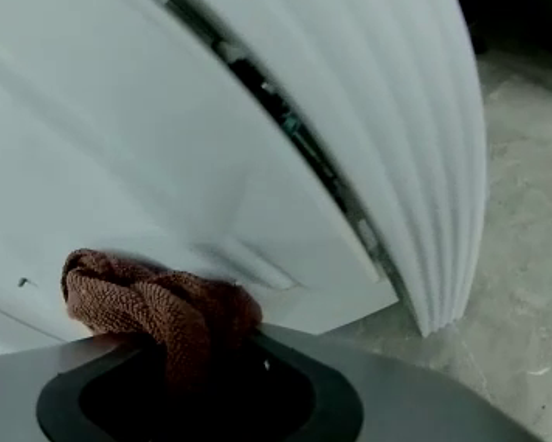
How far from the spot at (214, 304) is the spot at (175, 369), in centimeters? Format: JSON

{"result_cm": 3.1}

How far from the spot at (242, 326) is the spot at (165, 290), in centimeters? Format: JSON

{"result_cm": 3.6}

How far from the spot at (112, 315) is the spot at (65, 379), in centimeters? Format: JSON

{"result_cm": 3.7}

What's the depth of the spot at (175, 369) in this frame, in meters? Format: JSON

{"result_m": 0.078}

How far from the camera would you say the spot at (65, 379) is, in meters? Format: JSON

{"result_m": 0.042}

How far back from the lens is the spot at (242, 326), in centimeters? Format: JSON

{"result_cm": 9.5}

